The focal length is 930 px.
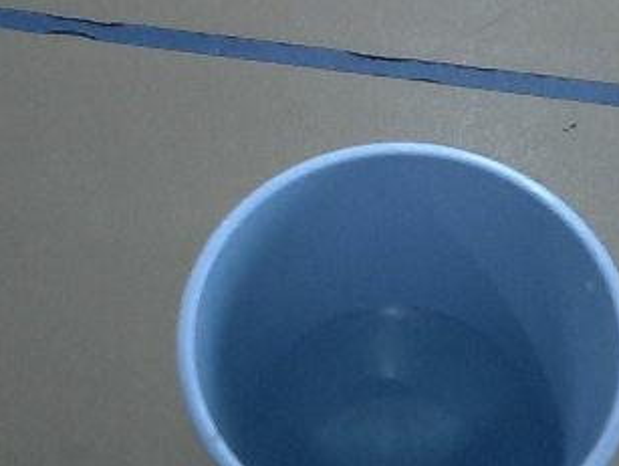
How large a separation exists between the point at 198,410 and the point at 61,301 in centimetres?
14.3

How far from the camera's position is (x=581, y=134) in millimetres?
309

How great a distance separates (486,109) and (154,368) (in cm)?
14.0

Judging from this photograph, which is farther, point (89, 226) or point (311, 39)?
point (311, 39)

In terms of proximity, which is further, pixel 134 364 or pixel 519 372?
pixel 134 364

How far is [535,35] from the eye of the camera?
335 mm

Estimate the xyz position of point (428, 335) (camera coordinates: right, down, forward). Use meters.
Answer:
(0.029, 0.025, 0.225)

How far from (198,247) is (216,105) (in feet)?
0.188

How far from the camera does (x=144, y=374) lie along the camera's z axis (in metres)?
0.270

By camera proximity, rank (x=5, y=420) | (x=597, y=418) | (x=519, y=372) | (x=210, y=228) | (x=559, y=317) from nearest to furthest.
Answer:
(x=597, y=418), (x=559, y=317), (x=519, y=372), (x=5, y=420), (x=210, y=228)

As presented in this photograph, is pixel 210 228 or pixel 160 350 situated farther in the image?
pixel 210 228

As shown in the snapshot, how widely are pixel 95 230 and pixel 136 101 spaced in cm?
5.4

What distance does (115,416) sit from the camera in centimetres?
26.4

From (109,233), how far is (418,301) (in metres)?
0.120

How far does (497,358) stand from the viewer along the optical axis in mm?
218

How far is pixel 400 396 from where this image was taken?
242mm

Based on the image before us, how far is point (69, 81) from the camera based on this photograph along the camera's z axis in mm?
332

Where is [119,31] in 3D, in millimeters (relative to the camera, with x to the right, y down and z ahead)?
(-70, -75, 346)

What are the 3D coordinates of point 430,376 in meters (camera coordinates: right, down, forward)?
(0.031, 0.036, 0.236)

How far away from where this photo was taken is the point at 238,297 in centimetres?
18.5

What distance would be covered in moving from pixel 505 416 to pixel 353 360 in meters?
0.039

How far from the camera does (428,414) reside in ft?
0.795

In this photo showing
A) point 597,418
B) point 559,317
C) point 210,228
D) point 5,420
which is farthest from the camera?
point 210,228
